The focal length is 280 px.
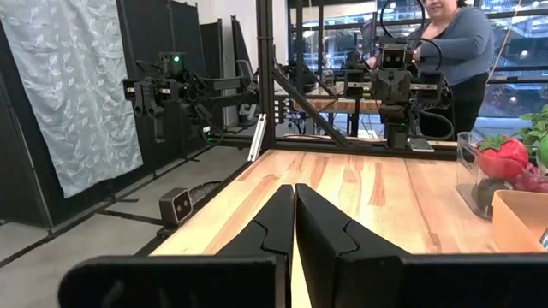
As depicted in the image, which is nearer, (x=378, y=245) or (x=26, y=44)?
(x=378, y=245)

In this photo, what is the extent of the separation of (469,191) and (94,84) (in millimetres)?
2544

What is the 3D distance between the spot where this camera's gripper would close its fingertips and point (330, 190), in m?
0.469

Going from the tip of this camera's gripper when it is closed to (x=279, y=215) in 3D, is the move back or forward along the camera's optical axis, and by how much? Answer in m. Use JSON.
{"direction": "back", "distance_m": 0.032}

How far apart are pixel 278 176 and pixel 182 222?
253 millimetres

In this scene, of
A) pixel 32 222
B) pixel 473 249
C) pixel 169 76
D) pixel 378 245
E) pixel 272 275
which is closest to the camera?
pixel 272 275

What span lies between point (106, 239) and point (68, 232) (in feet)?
1.150

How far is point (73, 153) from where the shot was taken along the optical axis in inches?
81.47

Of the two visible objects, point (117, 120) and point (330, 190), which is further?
point (117, 120)

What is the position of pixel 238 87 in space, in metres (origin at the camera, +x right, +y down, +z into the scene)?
(-0.125, -0.234, 1.017)

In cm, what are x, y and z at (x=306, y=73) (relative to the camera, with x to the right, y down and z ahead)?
(29.8, -70.2, 248.3)

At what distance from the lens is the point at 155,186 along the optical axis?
2693 mm

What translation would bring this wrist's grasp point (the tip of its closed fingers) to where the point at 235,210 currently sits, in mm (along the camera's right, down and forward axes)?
(-76, 85, 388)

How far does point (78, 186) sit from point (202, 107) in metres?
1.809

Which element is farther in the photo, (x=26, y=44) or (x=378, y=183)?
(x=26, y=44)

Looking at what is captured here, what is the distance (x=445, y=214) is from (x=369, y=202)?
0.399 ft

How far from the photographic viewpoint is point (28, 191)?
1.892 meters

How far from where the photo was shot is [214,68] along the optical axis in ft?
11.738

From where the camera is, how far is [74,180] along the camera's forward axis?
2090 millimetres

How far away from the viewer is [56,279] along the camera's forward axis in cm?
152.1

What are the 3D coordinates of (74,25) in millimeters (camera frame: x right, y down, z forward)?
(-1464, -938, 2039)

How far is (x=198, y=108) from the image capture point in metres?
0.875

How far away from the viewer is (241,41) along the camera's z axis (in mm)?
3584

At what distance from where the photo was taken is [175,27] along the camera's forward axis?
119.29 inches

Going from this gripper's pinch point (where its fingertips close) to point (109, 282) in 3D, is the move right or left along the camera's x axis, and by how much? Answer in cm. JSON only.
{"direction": "left", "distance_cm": 3.1}

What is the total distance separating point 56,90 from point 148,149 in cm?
100.3

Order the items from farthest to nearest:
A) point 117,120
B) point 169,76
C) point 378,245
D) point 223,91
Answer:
point 117,120 > point 223,91 > point 169,76 > point 378,245
